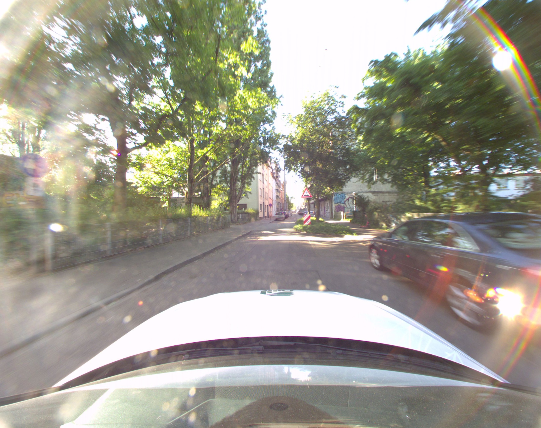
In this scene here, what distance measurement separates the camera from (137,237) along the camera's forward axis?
7834 mm

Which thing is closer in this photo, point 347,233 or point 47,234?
point 47,234

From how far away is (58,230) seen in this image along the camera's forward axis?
518 centimetres

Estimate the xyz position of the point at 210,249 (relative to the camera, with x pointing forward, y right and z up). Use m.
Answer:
(8.42, -2.65, -1.49)

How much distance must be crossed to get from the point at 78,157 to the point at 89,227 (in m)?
2.05

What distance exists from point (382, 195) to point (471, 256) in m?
31.2

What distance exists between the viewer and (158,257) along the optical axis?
6.76m

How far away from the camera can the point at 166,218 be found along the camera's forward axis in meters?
9.41

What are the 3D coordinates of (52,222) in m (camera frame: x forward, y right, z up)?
(5.11, -5.60, -0.23)

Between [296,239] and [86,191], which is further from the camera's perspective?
[86,191]

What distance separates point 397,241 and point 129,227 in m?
8.39

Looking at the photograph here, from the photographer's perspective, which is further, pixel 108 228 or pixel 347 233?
pixel 347 233

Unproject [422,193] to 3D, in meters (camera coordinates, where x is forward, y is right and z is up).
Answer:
(11.63, 8.49, 1.10)

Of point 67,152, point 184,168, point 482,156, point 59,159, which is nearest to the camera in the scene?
point 67,152

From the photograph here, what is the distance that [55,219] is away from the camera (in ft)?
16.8

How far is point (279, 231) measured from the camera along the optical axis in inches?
626

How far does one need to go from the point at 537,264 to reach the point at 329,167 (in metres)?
12.8

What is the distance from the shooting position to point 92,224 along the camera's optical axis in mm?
5954

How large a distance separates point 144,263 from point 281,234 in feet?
29.9

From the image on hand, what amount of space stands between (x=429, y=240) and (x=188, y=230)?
10963 mm

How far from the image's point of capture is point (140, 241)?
8346 millimetres

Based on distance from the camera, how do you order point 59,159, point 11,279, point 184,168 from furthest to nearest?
point 59,159 > point 184,168 > point 11,279

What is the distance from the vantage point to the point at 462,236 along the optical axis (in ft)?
9.31
